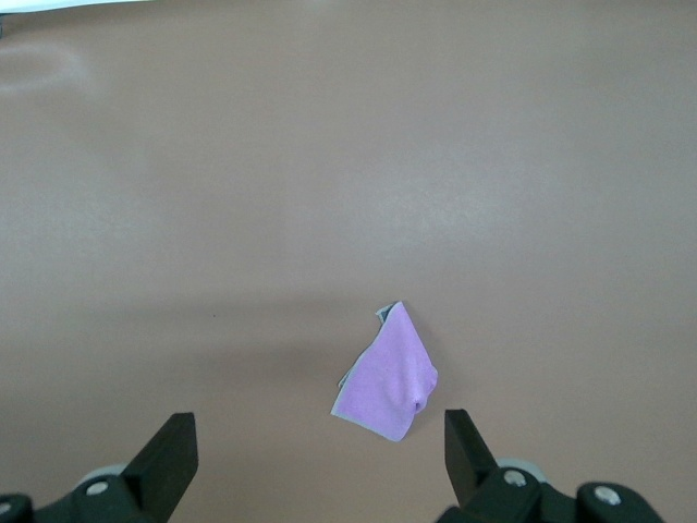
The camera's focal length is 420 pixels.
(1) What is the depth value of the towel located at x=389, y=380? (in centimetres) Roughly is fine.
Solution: The towel located at x=389, y=380 is at a depth of 60 centimetres.
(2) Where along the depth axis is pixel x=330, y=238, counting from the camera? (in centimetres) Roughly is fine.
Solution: In this image, the depth of pixel x=330, y=238 is roughly 60 centimetres.
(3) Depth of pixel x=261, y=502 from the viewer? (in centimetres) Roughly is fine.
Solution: The range from the camera to pixel x=261, y=502 is 63 centimetres.
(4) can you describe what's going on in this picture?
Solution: a small purple cloth with a pale blue-green edge lies crumpled on a plain, slightly shiny beige surface. two black gripper fingers poke in from the bottom corners, and a bit of something white shows at the top left. the rest of the surface is mostly empty.
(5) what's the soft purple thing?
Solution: a small cloth or towel
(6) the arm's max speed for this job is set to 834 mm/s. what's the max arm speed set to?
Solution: 834 mm/s
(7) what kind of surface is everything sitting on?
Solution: a plain, smooth beige surface
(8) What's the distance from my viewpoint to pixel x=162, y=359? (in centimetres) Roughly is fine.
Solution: The depth of pixel x=162, y=359 is 62 centimetres.
